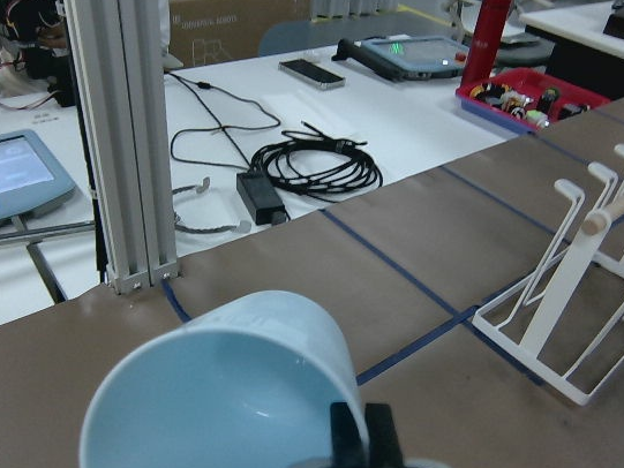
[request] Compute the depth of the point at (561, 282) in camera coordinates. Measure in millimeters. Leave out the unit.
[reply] 455
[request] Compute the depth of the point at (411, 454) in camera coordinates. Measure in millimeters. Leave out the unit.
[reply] 451
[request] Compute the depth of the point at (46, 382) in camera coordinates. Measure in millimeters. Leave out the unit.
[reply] 459
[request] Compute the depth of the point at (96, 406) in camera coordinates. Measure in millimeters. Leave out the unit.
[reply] 157
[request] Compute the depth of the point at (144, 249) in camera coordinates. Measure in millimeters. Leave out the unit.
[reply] 530
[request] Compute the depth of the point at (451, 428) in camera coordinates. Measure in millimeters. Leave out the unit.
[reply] 481
